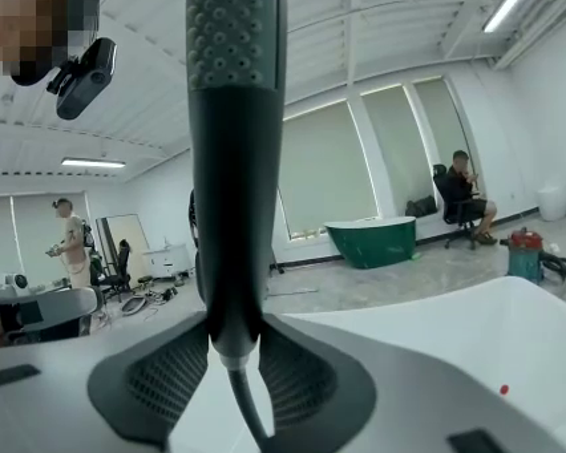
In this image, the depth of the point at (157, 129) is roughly 280 cm.
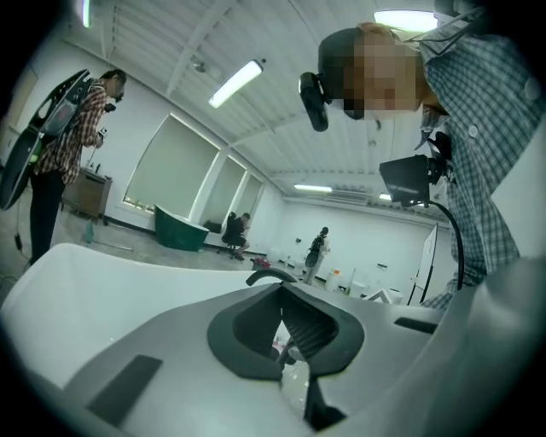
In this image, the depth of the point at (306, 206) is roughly 494 cm.
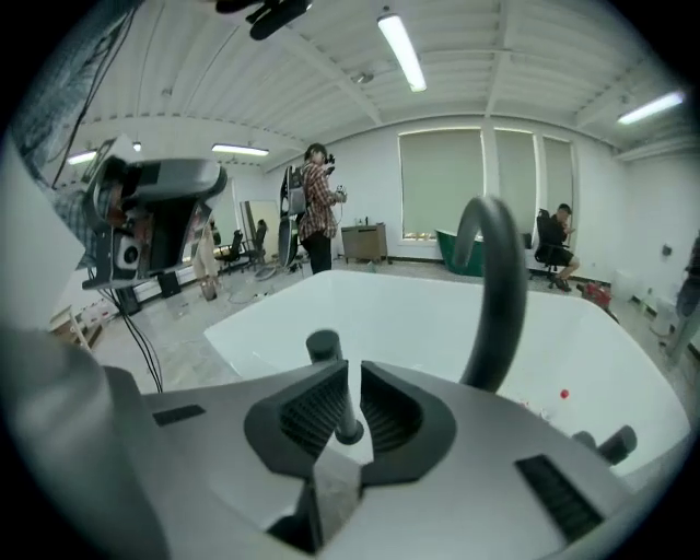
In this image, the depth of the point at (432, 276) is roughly 253 cm.
